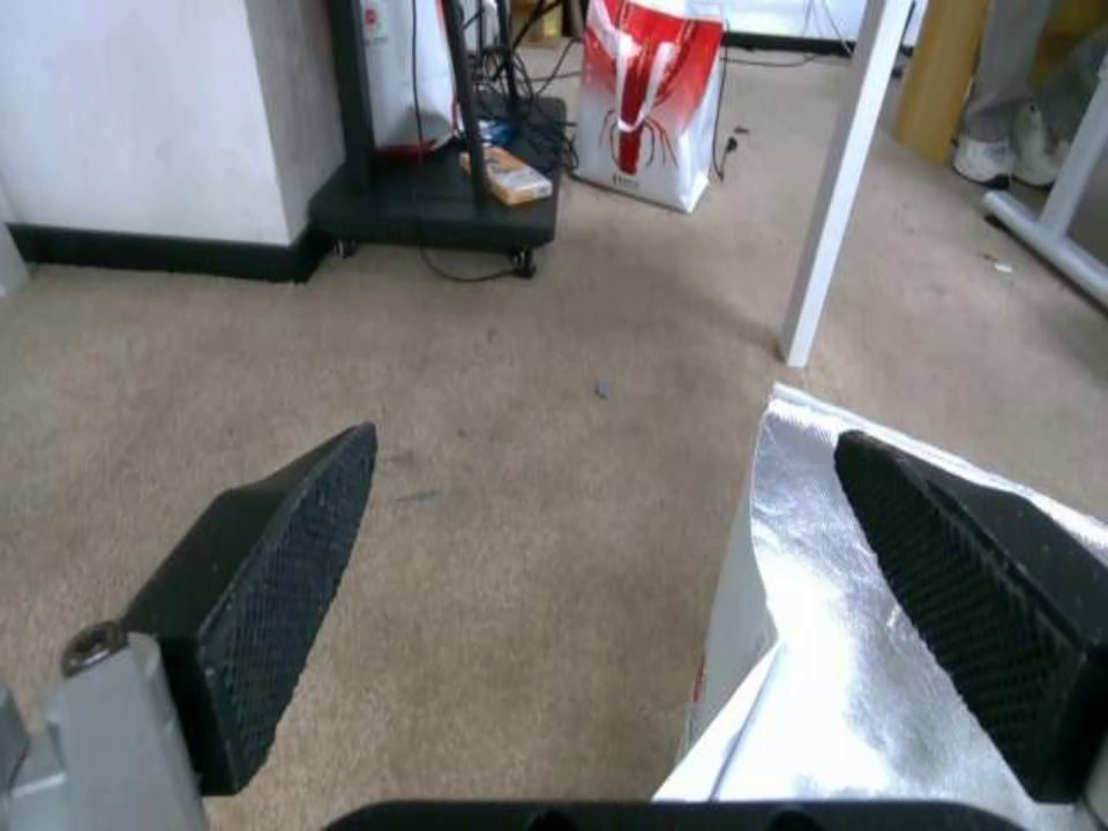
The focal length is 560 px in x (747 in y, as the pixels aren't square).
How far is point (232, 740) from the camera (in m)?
0.071
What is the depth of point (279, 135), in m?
0.849
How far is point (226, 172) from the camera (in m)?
0.847
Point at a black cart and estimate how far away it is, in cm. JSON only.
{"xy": [440, 195], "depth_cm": 99.4}
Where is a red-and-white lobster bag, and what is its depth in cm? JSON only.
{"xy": [646, 105], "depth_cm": 114.2}
